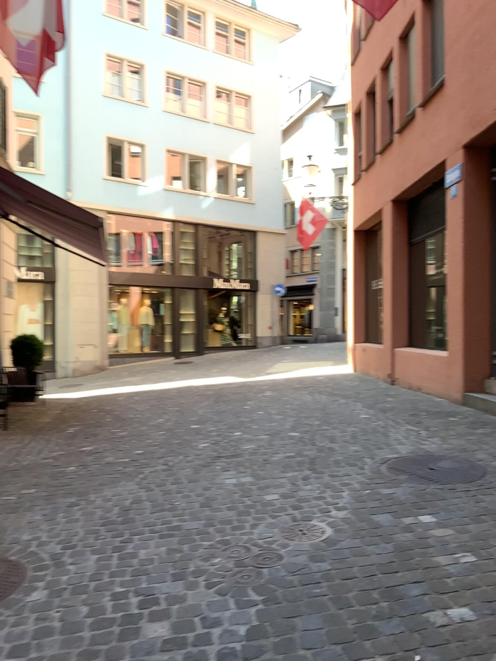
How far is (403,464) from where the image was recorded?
13.5 ft

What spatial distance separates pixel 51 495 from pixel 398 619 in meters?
2.63

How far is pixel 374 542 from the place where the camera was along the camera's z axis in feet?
9.19

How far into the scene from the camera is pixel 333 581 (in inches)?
95.5

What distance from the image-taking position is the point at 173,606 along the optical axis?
2303mm

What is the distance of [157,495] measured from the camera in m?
3.71

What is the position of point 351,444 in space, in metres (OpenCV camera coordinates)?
(0.89, 1.00, 4.78)

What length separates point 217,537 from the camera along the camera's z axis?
2979 mm

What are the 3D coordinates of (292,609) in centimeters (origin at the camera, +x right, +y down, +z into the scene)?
(17, 113, 222)

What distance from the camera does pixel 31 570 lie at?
2705 mm

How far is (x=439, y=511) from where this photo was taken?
3.16 meters

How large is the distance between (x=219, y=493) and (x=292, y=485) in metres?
0.50

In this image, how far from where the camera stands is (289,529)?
3029mm

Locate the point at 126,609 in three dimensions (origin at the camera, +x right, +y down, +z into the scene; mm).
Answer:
(-510, 1171, 2303)
